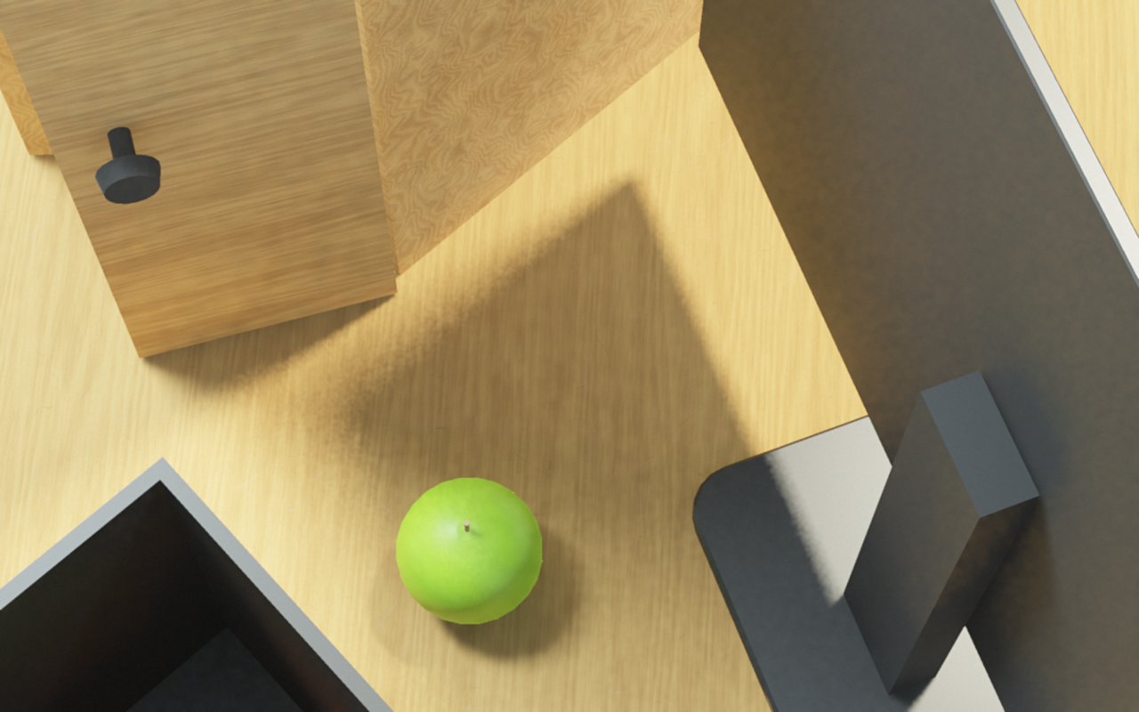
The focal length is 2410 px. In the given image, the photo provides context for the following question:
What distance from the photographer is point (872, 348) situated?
1.079 metres

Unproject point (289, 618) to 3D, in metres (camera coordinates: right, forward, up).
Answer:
(-0.111, 0.958, -0.105)

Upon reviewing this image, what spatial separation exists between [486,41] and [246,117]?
136mm

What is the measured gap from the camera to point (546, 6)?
1.141m

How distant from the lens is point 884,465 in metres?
1.207

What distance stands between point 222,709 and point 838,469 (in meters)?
0.326

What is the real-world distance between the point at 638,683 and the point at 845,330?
205 millimetres

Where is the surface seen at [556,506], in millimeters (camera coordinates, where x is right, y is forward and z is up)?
(-6, 1208, -76)

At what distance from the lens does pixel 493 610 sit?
1.146 metres

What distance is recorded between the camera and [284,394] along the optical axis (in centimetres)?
123.0

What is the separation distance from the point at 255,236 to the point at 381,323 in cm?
12.0

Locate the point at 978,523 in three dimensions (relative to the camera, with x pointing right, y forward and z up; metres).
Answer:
(0.156, 0.920, -0.064)

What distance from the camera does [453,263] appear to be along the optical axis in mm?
1259

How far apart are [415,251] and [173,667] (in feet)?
0.811

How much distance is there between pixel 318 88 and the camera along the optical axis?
40.72 inches

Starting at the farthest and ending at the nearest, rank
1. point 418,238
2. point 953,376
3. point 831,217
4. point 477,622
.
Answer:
point 418,238 > point 477,622 > point 831,217 > point 953,376

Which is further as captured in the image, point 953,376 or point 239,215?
point 239,215

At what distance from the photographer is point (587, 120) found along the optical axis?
128.9cm

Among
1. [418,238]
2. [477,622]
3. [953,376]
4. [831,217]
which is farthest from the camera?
[418,238]

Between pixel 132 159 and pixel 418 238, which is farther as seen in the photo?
pixel 418 238

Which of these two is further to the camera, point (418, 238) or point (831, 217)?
point (418, 238)

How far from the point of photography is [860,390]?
1.125 meters

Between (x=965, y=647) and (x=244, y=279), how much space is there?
1.299ft
